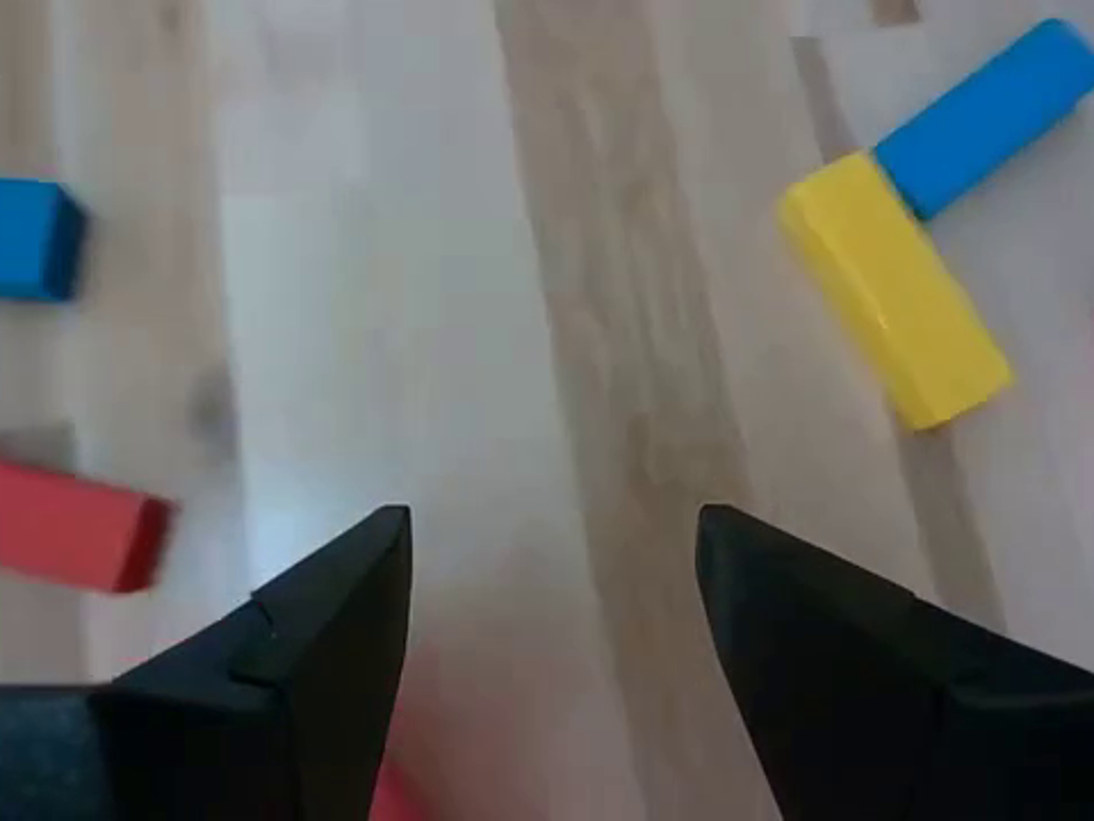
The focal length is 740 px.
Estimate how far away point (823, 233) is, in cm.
19.8
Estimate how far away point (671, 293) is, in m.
0.208
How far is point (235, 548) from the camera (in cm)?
19.0
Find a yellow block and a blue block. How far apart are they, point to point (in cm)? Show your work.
Yellow block: at (899, 299), depth ≈ 19.4 cm
Blue block: at (1026, 90), depth ≈ 20.8 cm
Gap in the image plane ≈ 7.6 cm
Depth gap = 20.8 - 19.4 = 1.4 cm
Total distance = √(gap in the image plane² + depth gap²) = √(7.6² + 1.4²) = 7.7 cm
